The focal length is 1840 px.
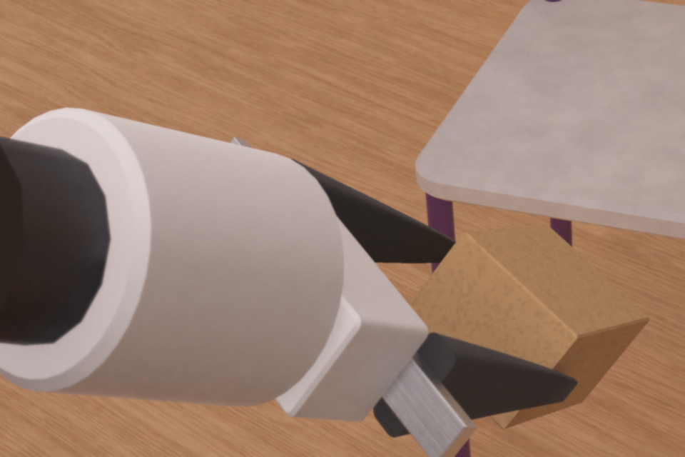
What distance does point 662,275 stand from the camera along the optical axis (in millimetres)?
2460

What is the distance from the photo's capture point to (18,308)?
0.447 m

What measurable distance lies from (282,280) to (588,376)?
0.188 metres

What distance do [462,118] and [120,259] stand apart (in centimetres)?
151.9

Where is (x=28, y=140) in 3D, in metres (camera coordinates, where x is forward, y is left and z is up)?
(0.486, 0.083, 0.023)

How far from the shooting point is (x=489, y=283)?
0.607 m

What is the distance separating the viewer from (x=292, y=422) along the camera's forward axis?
228.5 centimetres

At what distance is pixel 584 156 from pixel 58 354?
144.9cm

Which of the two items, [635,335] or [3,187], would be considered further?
[635,335]

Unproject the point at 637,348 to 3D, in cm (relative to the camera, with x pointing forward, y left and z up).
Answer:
(233.9, -37.6, -15.3)

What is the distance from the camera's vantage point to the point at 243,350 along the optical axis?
1.608 feet

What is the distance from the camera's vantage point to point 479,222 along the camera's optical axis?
102.45 inches

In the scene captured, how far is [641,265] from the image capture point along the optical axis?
248.4 cm

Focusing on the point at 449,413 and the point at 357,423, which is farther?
the point at 357,423

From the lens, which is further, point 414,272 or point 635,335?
point 414,272

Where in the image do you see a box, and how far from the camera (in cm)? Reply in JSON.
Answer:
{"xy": [531, 307], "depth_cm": 60.0}

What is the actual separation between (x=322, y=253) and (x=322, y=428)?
5.850 ft

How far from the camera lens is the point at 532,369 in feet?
1.899
